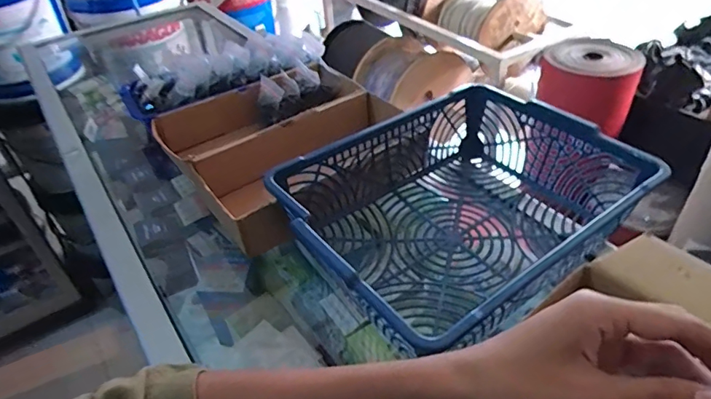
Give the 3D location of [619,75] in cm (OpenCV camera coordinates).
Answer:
(70.2, -33.0, 126.2)

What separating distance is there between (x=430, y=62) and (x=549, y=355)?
1.481 metres

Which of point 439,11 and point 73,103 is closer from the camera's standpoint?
point 73,103

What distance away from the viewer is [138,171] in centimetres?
86.3

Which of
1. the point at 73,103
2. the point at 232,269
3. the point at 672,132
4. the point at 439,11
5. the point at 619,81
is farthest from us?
the point at 439,11

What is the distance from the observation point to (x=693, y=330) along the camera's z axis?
20.8cm

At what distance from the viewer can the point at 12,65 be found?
1.226 metres

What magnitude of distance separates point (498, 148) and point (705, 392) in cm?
39.3

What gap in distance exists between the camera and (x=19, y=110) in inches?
52.56

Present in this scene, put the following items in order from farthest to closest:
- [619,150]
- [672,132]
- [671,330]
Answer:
[672,132]
[619,150]
[671,330]

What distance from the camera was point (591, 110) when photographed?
4.375ft

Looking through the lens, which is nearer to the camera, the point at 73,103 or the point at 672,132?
the point at 73,103

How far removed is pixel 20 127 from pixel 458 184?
138.7 cm

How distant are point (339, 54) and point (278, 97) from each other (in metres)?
1.411

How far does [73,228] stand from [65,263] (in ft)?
1.266

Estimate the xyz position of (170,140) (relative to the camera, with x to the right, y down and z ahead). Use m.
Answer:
(-0.244, -0.077, 0.627)

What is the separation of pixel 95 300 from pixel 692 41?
96.30 inches

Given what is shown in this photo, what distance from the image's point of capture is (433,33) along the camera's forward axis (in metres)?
1.675

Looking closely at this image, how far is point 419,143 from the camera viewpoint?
546 millimetres

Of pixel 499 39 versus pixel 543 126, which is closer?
pixel 543 126

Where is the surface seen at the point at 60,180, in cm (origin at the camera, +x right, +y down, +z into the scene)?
(-99.1, -6.2, 159.6)

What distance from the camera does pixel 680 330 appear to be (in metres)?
0.209

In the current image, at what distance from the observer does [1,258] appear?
1706 mm
